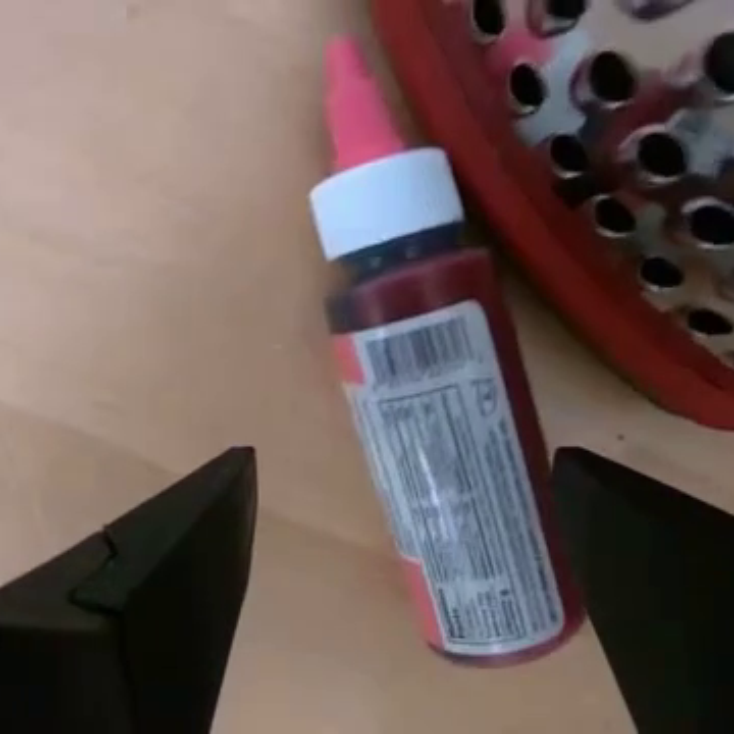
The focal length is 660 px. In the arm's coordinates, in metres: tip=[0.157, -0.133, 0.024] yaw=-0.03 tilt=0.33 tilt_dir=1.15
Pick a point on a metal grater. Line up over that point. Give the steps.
Metal grater: at (722, 184)
Where the gripper would land: (403, 462)
Offset right in the image ≈ 0.040 m
Offset up in the image ≈ 0.045 m
Image right, in the arm's axes = (cos(yaw), sin(yaw)) = (cos(-0.03), sin(-0.03)) = (1.000, -0.030)
Image up, in the arm's axes = (-sin(yaw), cos(yaw)) = (0.030, 1.000)
Move = offset right × image right + offset up × image up = 0.040 × (1.000, -0.030) + 0.045 × (0.030, 1.000) = (0.041, 0.044) m
New position = tip + move = (0.157, -0.133) + (0.041, 0.044) = (0.198, -0.089) m
Length of the move = √(0.041² + 0.044²) = 0.060 m
Lined up before moving (within 0.02 m)? 0.060 ≥ 0.02, so no
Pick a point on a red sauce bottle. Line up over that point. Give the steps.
Red sauce bottle: at (441, 480)
Where the gripper would land: (403, 462)
Offset right in the image ≈ 0.006 m
Offset up in the image ≈ -0.003 m
Image right, in the arm's axes = (cos(yaw), sin(yaw)) = (cos(-0.03), sin(-0.03)) = (1.000, -0.030)
Image up, in the arm's axes = (-sin(yaw), cos(yaw)) = (0.030, 1.000)
Move = offset right × image right + offset up × image up = 0.006 × (1.000, -0.030) + (-0.003) × (0.030, 1.000) = (0.006, -0.003) m
New position = tip + move = (0.157, -0.133) + (0.006, -0.003) = (0.163, -0.136) m
Length of the move = √(0.006² + (-0.003)²) = 0.007 m
Lined up before moving (within 0.02 m)? 0.007 < 0.02, so yes
